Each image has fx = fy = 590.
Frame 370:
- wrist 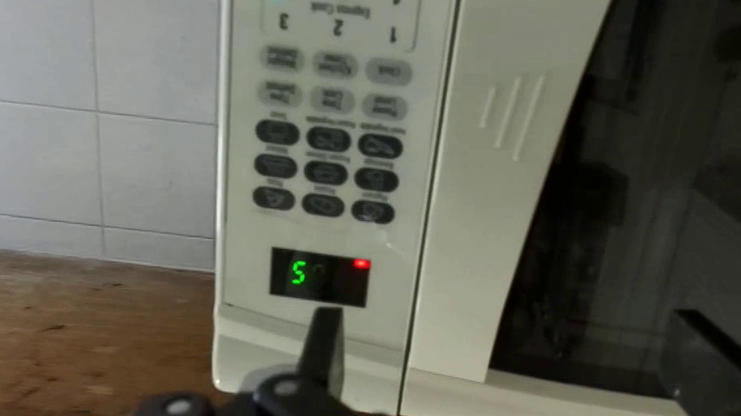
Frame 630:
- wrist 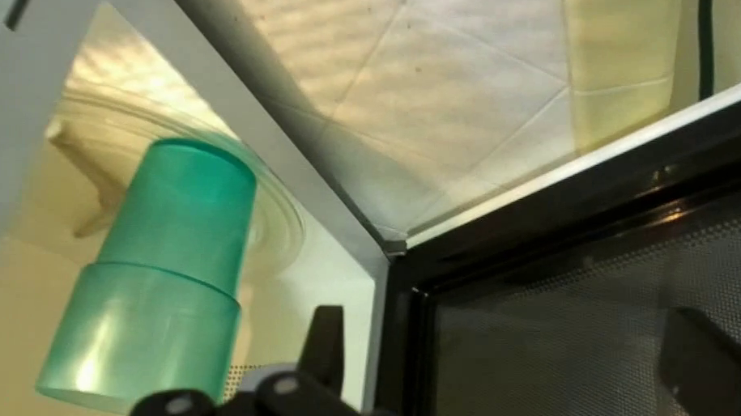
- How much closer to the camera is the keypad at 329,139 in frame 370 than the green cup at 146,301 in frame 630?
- 8.6 cm
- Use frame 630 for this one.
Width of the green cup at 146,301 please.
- 7.0 cm
